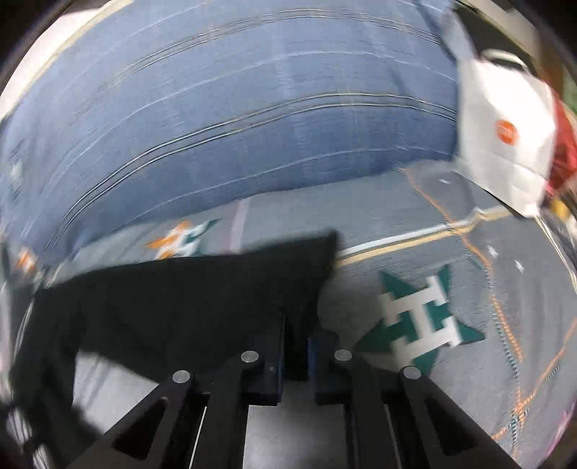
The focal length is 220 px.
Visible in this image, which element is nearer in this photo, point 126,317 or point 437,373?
point 437,373

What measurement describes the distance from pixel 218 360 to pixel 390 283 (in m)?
0.128

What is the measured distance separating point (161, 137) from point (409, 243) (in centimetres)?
33.5

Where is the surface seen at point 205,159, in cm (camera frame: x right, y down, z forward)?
(-12.0, -13.6, 28.3)

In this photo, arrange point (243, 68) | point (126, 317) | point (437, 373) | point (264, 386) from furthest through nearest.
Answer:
point (243, 68) > point (126, 317) > point (437, 373) > point (264, 386)

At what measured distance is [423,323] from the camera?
124 millimetres

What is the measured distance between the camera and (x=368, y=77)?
233 mm

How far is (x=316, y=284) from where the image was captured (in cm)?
14.8

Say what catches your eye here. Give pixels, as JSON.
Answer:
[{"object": "white bag", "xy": [505, 137]}]

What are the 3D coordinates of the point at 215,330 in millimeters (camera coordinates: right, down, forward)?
(-50, 51, 138)

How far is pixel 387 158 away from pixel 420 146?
0.074 metres

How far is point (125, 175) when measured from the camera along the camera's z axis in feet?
0.866

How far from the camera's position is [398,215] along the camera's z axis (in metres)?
0.194

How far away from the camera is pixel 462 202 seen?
19.6cm

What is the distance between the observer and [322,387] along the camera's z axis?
0.218 ft

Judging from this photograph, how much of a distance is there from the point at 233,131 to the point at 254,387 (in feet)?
0.977

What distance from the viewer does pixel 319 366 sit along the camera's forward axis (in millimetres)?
75

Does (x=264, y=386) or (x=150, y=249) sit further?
(x=150, y=249)
